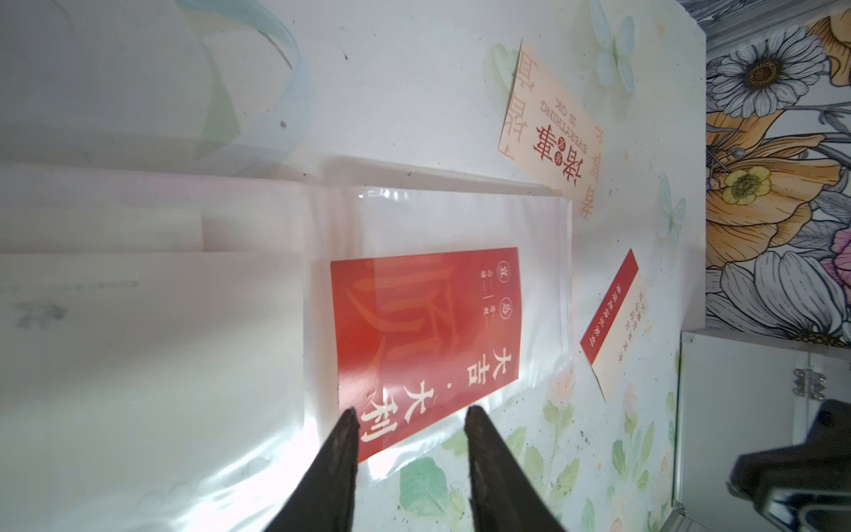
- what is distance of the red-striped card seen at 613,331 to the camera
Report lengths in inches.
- 12.9 in.
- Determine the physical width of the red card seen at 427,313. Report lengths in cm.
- 9.2 cm.
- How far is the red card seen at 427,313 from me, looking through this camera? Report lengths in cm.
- 16.8 cm.
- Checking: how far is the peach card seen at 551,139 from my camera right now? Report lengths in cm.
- 25.9 cm.
